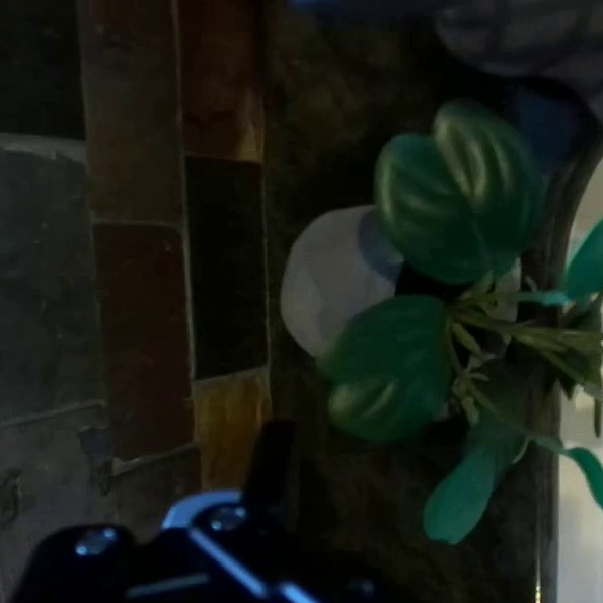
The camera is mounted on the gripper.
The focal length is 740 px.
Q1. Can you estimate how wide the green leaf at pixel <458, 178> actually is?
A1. 0.048 m

